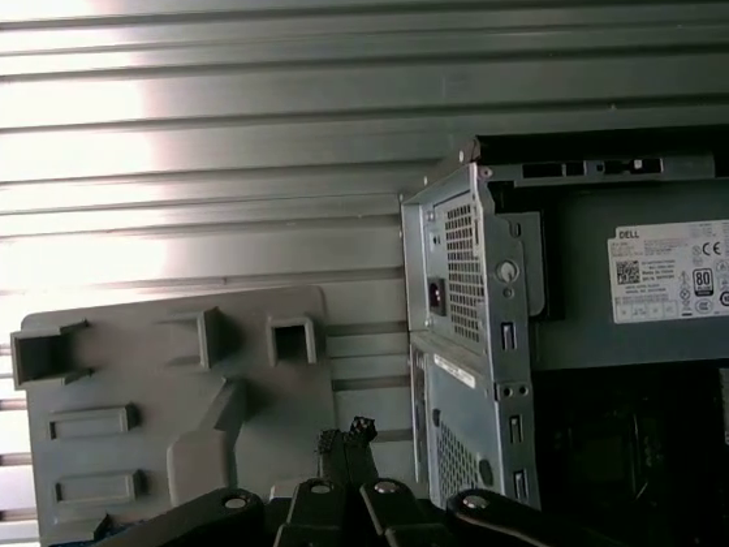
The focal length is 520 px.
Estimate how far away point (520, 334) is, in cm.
21.1
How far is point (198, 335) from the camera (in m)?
0.369
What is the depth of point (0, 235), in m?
0.378
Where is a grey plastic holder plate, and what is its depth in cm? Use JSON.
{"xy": [139, 390], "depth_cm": 36.8}
